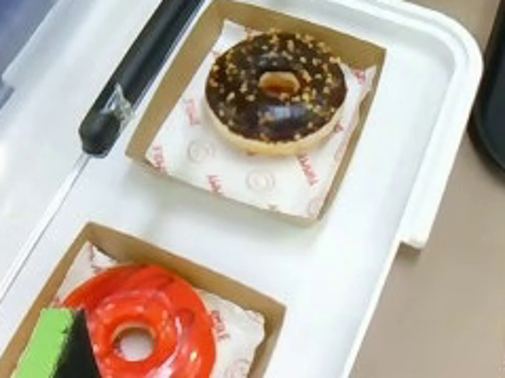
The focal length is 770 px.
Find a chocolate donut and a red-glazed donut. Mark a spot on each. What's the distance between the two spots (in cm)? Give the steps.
Chocolate donut: pixel (277, 85), depth ≈ 50.8 cm
Red-glazed donut: pixel (127, 296), depth ≈ 41.1 cm
Difference in the image plane ≈ 14.6 cm
Depth difference = 50.8 − 41.1 = 9.7 cm
Total distance = √(difference in the image plane² + depth difference²) = √(14.6² + 9.7²) = 17.5 cm
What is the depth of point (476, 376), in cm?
41.9
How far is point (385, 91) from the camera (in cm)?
53.1
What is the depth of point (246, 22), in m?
0.55
